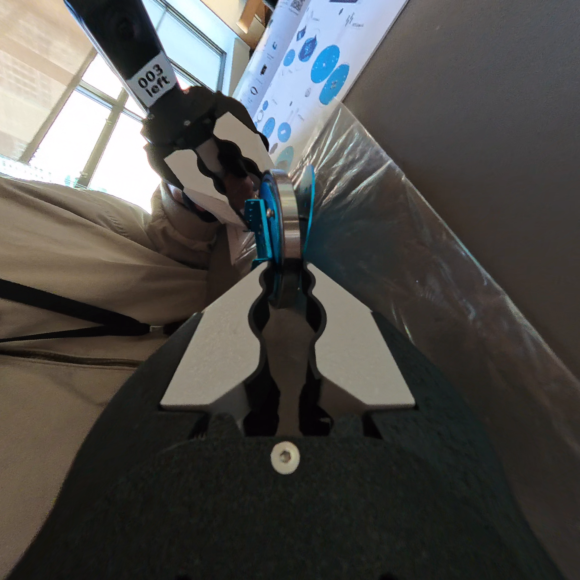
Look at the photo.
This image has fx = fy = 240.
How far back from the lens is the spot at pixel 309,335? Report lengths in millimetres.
163 millimetres

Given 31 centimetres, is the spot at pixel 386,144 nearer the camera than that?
yep

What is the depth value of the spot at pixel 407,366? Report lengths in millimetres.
73 millimetres

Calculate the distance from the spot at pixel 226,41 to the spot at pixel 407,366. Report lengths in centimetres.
528.0 centimetres

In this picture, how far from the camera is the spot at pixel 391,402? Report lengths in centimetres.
6.4 centimetres

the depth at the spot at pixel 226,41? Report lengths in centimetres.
365.4 centimetres

